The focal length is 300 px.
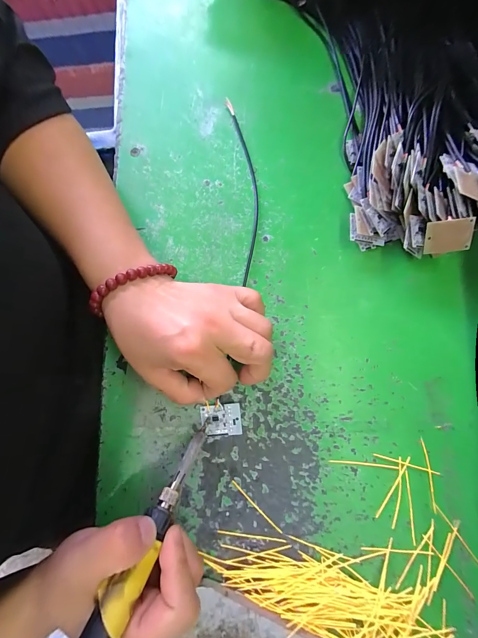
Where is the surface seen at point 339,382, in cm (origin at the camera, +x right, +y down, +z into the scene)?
(8.3, 5.3, 24.6)

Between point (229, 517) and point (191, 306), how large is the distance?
16.8cm

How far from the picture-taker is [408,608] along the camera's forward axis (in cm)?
21.3

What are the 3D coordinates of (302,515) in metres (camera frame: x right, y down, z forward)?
(0.050, 0.153, 0.231)

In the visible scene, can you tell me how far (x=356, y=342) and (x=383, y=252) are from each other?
0.275ft

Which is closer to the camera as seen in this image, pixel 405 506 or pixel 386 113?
pixel 405 506

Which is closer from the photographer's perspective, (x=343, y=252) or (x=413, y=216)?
(x=413, y=216)

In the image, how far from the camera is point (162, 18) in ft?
1.042

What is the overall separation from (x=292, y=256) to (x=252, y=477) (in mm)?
187

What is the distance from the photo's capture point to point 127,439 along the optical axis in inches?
9.76

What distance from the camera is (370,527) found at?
227 millimetres

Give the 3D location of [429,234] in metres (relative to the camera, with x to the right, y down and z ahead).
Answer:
(0.148, -0.065, 0.230)

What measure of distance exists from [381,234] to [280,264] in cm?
8.6

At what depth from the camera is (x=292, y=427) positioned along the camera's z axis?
242mm

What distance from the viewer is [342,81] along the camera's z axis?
0.287m

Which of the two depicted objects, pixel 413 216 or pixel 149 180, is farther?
pixel 149 180

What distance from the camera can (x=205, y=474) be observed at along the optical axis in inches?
9.51

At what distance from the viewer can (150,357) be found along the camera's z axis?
0.675 ft

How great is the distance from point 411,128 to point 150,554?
0.359m

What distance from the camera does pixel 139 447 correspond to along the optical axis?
24.6 centimetres

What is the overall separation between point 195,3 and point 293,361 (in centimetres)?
38.7
